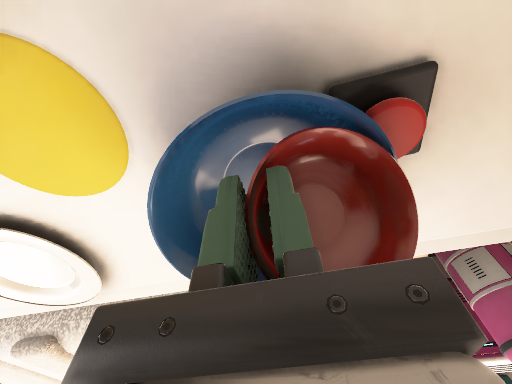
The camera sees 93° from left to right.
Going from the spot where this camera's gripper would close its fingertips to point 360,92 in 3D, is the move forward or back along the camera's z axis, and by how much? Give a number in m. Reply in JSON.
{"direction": "forward", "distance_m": 0.019}

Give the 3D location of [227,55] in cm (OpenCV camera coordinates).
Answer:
(-1.7, -8.0, 14.3)

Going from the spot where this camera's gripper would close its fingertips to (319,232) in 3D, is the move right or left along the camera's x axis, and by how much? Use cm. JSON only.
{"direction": "right", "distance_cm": 3.5}

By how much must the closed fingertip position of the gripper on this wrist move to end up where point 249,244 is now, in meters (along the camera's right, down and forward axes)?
(-0.005, 0.020, -0.021)

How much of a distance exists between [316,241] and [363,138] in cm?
6.3

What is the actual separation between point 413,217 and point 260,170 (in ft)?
0.28

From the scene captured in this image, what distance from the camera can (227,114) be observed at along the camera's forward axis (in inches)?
5.38

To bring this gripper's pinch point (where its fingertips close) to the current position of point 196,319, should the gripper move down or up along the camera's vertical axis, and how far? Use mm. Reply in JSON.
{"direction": "down", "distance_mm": 29}

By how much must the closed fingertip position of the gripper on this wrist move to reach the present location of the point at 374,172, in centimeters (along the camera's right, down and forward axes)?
(6.5, -1.5, 0.9)

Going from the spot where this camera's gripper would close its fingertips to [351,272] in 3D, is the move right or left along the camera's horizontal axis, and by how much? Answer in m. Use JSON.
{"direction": "right", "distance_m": 0.022}

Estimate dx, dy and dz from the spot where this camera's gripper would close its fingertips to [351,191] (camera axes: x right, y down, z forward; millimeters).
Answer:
(56, -4, 18)

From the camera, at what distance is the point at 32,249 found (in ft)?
0.81

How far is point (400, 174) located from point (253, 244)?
0.09 meters

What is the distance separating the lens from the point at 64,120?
0.542ft

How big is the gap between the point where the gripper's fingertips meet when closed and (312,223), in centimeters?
3.7

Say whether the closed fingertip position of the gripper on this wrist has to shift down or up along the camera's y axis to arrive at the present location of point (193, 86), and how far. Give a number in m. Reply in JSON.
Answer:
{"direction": "up", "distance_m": 0.070}

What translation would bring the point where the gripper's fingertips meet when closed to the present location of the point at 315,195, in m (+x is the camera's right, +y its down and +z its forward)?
(0.034, -0.001, 0.017)

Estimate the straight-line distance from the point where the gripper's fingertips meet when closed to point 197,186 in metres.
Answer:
0.06

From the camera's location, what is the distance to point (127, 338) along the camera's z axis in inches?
2.50

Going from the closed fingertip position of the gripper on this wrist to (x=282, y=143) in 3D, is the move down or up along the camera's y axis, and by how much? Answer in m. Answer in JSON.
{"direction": "up", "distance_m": 0.027}
